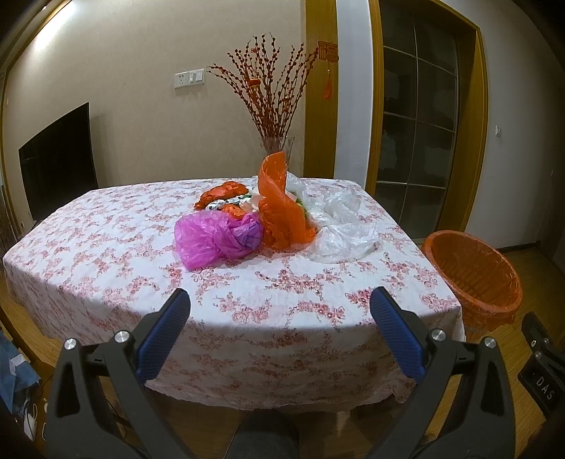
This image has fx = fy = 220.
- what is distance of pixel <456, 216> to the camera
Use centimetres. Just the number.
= 132.8
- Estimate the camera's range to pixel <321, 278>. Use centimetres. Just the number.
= 28.9
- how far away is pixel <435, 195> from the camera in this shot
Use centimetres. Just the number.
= 146.9
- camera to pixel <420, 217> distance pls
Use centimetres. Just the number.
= 157.3
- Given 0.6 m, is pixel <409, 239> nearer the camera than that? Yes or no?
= Yes
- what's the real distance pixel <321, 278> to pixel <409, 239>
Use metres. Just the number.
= 0.226
